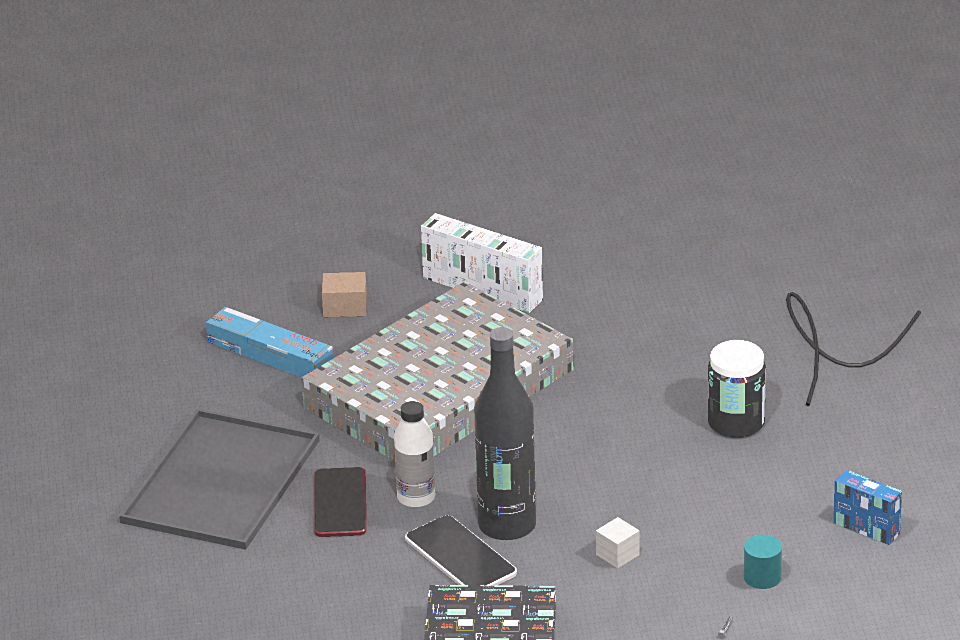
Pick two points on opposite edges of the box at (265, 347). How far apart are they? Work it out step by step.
Actual size: about 5.3 cm
Edges: (261, 361), (274, 325)
Apparent size = sqrt((274 - 261)^2 + (361 - 325)^2) = 38 px
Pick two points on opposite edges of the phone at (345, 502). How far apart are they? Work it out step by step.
Actual size: about 6.7 cm
Edges: (314, 502), (365, 502)
Apparent size = 365 - 314 = 51 px
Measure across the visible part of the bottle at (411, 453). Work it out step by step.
Actual size: about 5.0 cm
Edges: (395, 454), (433, 453)
Apparent size = sqrt((433 - 395)^2 + (454 - 453)^2) = 38 px
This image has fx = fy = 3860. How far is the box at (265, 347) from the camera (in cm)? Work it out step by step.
Depth = focal length * actual size / apparent size = 3860 * 5.3 / 38 = 538.4 cm
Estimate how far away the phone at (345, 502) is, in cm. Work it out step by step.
Depth = focal length * actual size / apparent size = 3860 * 6.7 / 51 = 507.1 cm
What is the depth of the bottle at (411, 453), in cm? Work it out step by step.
Depth = focal length * actual size / apparent size = 3860 * 5.0 / 38 = 507.9 cm
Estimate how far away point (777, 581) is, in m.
4.926
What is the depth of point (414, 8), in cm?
616.0
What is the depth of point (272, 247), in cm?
560.3
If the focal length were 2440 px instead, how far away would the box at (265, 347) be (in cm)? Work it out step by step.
Depth = focal length * actual size / apparent size = 2440 * 5.3 / 38 = 340.3 cm
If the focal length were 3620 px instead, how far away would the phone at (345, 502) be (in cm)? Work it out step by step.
Depth = focal length * actual size / apparent size = 3620 * 6.7 / 51 = 475.6 cm
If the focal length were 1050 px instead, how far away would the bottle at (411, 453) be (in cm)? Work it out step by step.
Depth = focal length * actual size / apparent size = 1050 * 5.0 / 38 = 138.2 cm
